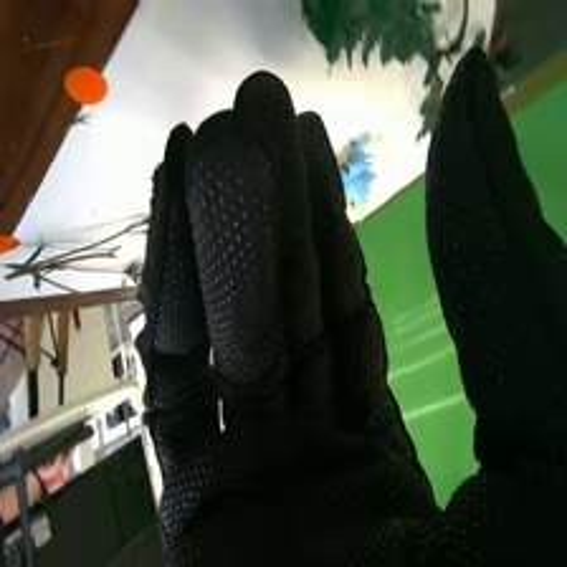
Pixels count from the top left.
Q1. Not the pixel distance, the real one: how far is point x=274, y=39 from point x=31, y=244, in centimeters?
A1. 15.5 centimeters

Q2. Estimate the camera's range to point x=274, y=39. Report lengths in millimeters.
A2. 130 millimeters

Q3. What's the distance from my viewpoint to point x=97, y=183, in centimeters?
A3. 14.8 centimeters

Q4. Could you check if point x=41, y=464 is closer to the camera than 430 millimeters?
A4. No

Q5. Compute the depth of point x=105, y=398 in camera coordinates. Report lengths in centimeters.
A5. 80.6 centimeters

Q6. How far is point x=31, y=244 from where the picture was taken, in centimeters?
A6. 16.5 centimeters

